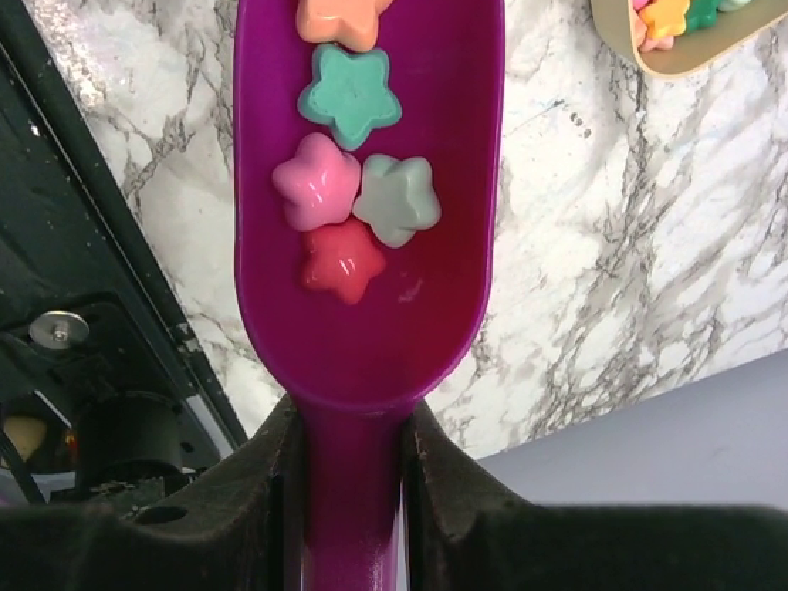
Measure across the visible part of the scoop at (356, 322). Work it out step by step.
True size ≈ 5.4 cm
Edge pixels: (244, 322), (479, 322)
Size in pixels = 479 - 244 = 235 px
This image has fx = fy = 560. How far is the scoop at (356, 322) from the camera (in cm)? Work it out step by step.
Distance from the camera = focal length · true size / size in pixels = 560 · 5.4 / 235 = 12.9 cm
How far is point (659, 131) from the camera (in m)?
0.368
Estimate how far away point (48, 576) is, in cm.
3.2
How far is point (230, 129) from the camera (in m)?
0.279
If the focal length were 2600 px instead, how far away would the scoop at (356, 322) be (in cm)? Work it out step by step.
Distance from the camera = focal length · true size / size in pixels = 2600 · 5.4 / 235 = 59.7 cm
